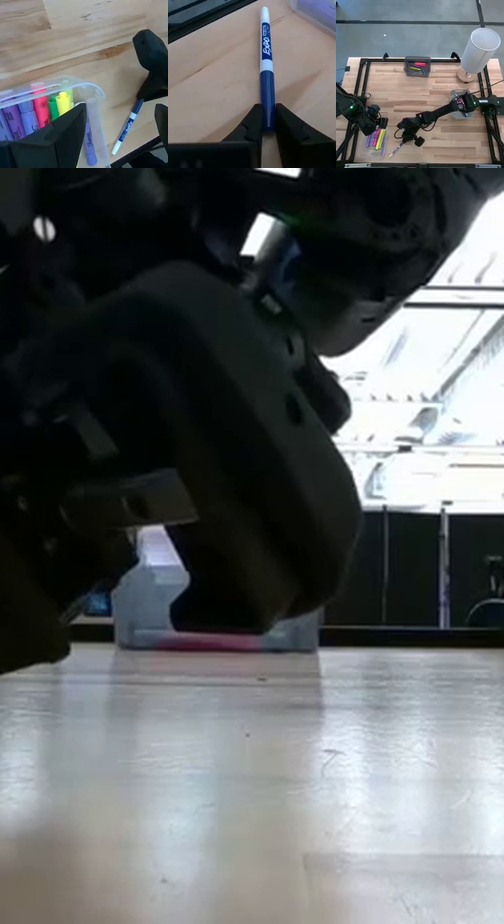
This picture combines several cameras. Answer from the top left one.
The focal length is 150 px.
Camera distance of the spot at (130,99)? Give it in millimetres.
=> The camera is 277 millimetres from the spot at (130,99).
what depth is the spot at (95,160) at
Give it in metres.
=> 0.270 metres.
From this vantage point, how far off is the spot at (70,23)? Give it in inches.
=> 8.4 inches or so.
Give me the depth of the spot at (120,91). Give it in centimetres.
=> Roughly 26.6 centimetres from the viewpoint.
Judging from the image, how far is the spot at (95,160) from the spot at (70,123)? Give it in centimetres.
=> That's roughly 23.0 centimetres.
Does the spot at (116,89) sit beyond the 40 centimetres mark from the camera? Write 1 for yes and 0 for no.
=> 0
